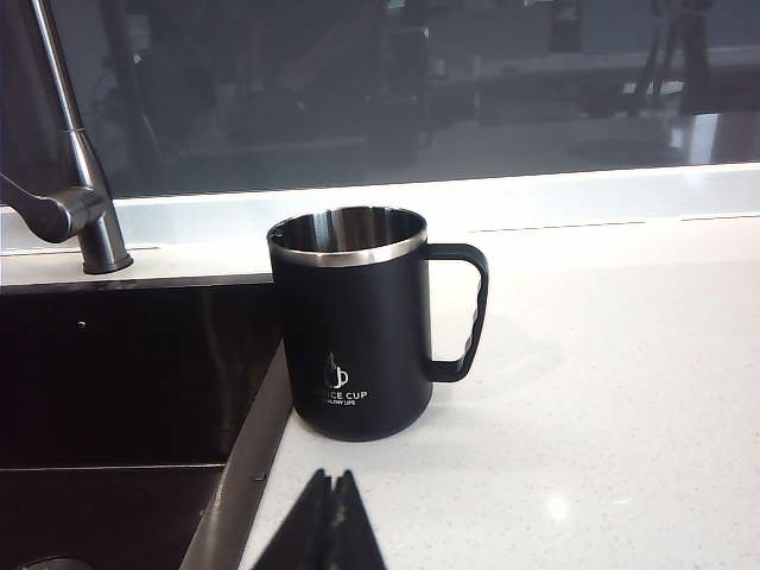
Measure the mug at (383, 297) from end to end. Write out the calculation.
True span: about 12.6 cm
Edge pixels: (369, 207), (405, 426)
Span in pixels = sqrt((405 - 369)^2 + (426 - 207)^2) = 222 px
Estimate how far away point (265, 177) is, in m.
0.61
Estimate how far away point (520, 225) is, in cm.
60.1
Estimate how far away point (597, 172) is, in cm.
58.6
